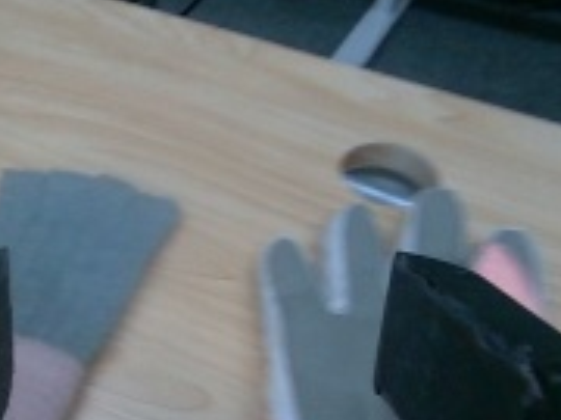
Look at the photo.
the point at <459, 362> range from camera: 8.5 centimeters
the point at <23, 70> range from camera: 40.1 centimeters
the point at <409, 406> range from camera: 9.6 centimeters
